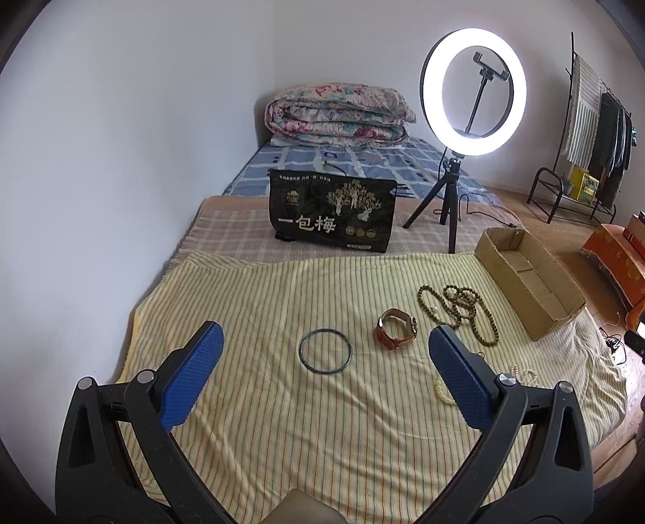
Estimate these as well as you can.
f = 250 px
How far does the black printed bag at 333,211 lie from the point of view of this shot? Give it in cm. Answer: The depth is 45.9 cm.
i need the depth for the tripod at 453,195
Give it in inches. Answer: The depth is 17.8 in.
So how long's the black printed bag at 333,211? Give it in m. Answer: Looks like 0.235 m.
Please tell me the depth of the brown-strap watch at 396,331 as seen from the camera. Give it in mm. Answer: The camera is 340 mm from the brown-strap watch at 396,331.
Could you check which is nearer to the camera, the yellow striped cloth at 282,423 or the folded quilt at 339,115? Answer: The yellow striped cloth is the nearer one.
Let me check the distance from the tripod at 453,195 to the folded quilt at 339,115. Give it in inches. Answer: roughly 32.8 in
